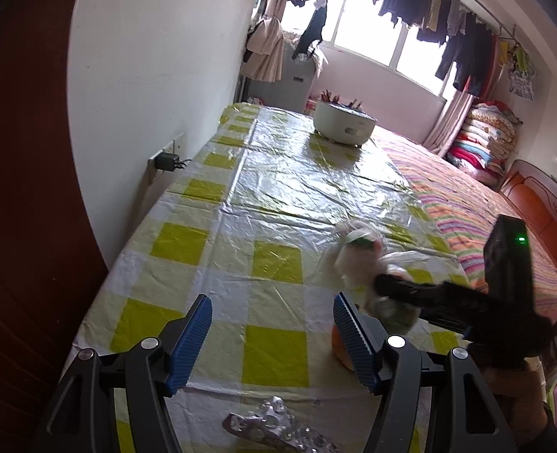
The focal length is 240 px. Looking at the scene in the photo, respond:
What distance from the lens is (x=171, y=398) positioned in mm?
124

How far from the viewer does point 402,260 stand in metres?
0.32

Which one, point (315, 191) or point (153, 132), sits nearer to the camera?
point (315, 191)

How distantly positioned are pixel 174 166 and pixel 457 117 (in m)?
3.07

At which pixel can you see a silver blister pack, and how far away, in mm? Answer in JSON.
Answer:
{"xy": [284, 435], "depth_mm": 107}

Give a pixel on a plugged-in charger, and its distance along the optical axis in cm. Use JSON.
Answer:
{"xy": [168, 163], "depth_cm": 61.1}

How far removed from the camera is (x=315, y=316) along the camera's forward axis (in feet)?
0.71

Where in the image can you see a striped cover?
(483,213)

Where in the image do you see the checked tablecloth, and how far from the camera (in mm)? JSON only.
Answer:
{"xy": [272, 258], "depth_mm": 262}

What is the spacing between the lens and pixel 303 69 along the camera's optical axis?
167.3cm

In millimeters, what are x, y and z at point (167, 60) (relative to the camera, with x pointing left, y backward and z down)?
(296, -466, -456)

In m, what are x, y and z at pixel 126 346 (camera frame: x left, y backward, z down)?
(0.123, -0.142, 0.096)

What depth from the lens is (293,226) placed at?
0.32 meters

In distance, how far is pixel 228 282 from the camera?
0.729 feet

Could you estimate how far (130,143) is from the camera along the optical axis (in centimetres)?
45.4

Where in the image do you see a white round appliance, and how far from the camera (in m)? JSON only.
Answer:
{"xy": [345, 125], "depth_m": 0.654}

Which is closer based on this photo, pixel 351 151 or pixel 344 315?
pixel 344 315

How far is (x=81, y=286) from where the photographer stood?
0.600 feet

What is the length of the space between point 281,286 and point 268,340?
0.06 meters

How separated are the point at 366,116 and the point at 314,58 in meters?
1.38

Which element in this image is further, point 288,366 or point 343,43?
point 343,43

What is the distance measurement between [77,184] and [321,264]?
0.28 metres

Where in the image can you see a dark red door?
[12,244]
